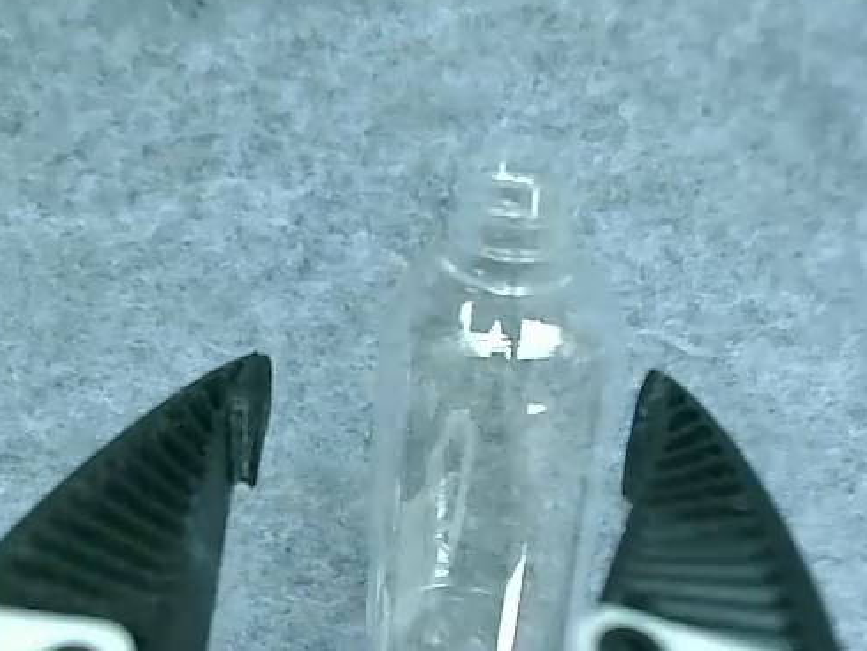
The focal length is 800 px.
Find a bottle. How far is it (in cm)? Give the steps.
Pixel: (501, 358)
Edge pixels: (375, 395), (602, 407)
Apparent size = √((602 - 375)² + (407 - 395)²) = 227 px
Physical size ≈ 4.4 cm
Depth = focal length · physical size / apparent size = 800 · 4.4 / 227 = 15.5 cm
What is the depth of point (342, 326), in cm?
15.9
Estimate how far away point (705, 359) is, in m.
0.159
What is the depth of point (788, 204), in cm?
14.6
